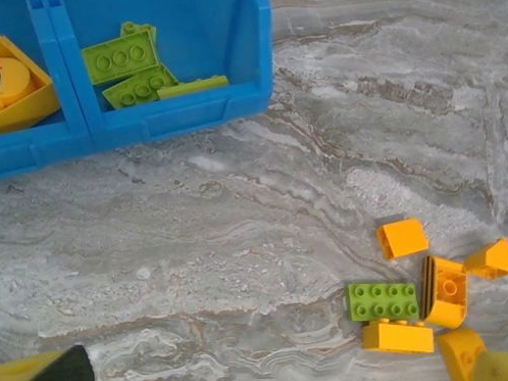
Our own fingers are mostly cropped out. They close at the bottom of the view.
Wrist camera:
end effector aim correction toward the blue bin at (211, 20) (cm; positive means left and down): [6.7, -8.3]
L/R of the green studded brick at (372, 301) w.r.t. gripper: right
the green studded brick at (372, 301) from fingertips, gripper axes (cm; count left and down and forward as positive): [-8.3, 13.9, 21.6]
